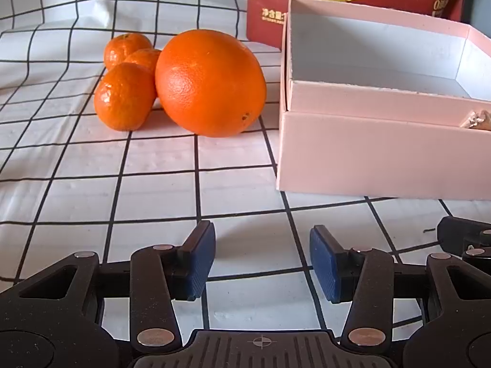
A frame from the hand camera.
Operator: If the large orange at (210, 80) stays put, which way does the pink box at (380, 89) go to reach it, right or left?
Robot: left
Operator: Looking at this image, is the large orange at (210, 80) too wide for a gripper whose fingers open to 16 cm?
Robot: no
